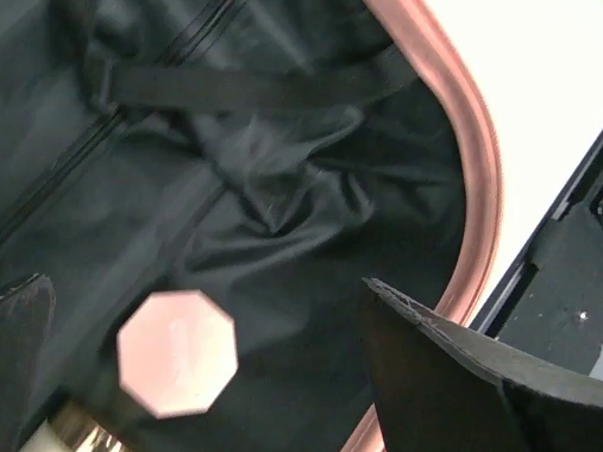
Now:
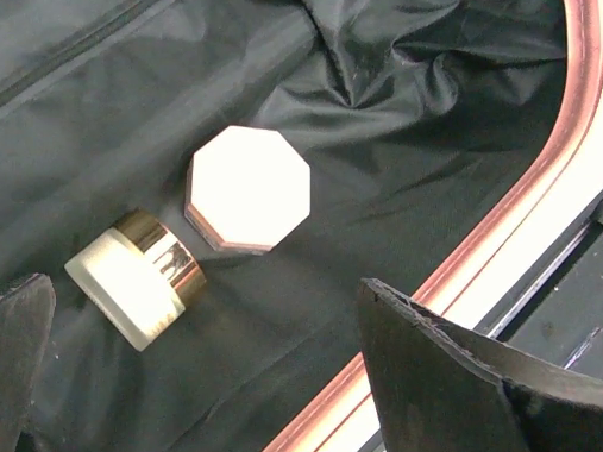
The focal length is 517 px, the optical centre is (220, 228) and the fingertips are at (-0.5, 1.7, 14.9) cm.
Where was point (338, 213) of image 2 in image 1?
[269, 351]
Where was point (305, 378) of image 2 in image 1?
out of view
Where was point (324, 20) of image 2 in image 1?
[230, 167]
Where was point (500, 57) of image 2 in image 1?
[406, 178]
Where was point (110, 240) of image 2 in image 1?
[42, 443]
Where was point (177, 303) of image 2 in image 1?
out of view
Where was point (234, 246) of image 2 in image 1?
[170, 416]
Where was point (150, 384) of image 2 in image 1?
out of view
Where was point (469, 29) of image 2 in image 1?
[373, 149]
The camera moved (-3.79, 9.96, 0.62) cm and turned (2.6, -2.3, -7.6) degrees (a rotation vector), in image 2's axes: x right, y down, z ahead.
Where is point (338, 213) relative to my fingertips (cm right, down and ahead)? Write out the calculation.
In image 1: (269, 351)
Lens distortion: small
Without the rotation = (269, 351) rotated by (-2.6, 2.3, 7.6) degrees = (272, 383)
Parallax in y = 383 - 213 = 170 px
Pixels from centre = 383 - 228 = 155 px
Depth = (focal length × move down - pixels from centre × move ahead) / parallax = (517 × 9.96 - 155 × 0.62) / 170 = (5149.32 - 96.1) / 170 = 5053.22 / 170 = 29.7 cm
Right of the camera = (x - centre x) × depth / focal length = (338 - 220) × 29.7 / 517 = 6.8 cm
Down from the camera = (y - centre y) × depth / focal length = (213 - 228) × 29.7 / 517 = -0.9 cm
Offset = (right, down, depth) - fingertips = (6.8, -0.9, 29.7) - (-0.5, 1.7, 14.9) = (7.3, -2.6, 14.8) cm
Between the fingers? no
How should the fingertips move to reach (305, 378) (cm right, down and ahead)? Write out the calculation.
In image 1: out of view, so can't triangulate
Depth ≈ 23.2 cm
Right of the camera = (x - centre x) × depth / focal length = (305 - 220) × 23.2 / 517 = 3.8 cm
Down from the camera = (y - centre y) × depth / focal length = (378 - 228) × 23.2 / 517 = 6.7 cm
Offset = (right, down, depth) - fingertips = (3.8, 6.7, 23.2) - (-0.5, 1.7, 14.9) = (4.3, 5.0, 8.3) cm
Between the fingers? no
